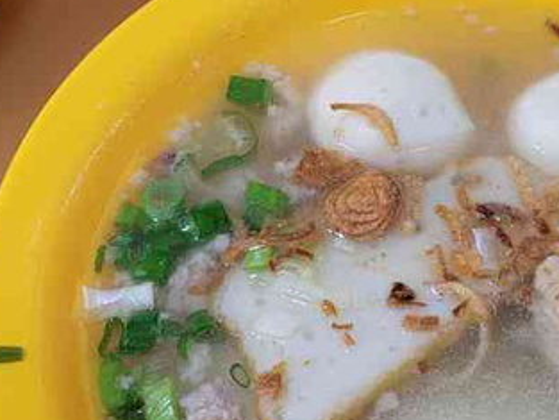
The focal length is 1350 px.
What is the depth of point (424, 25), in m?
0.31
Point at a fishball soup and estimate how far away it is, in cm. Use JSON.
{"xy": [504, 361], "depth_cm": 26.1}
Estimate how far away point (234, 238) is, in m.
0.28
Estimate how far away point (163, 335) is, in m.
0.27
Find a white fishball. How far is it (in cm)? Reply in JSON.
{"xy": [400, 102], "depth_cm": 28.9}
